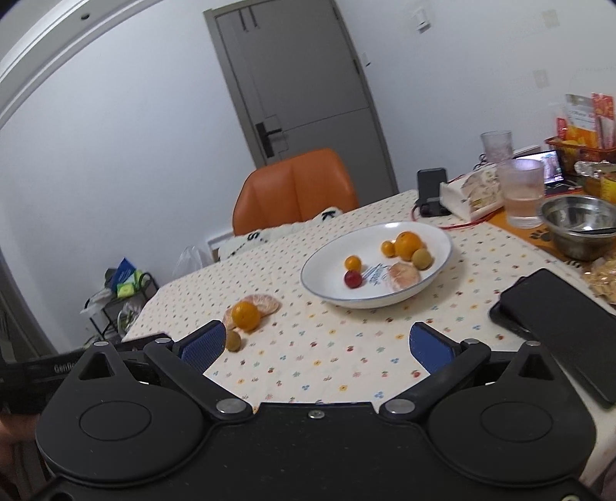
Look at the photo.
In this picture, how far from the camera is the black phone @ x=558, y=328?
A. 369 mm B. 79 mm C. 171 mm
C

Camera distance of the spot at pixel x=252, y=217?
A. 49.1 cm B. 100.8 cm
B

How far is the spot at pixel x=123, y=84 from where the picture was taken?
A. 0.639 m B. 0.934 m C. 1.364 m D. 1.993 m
C

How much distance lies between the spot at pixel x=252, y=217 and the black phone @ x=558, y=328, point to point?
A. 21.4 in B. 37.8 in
B

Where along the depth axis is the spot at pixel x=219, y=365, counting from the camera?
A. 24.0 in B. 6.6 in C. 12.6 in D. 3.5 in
C

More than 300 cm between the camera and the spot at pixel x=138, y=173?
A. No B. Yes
A

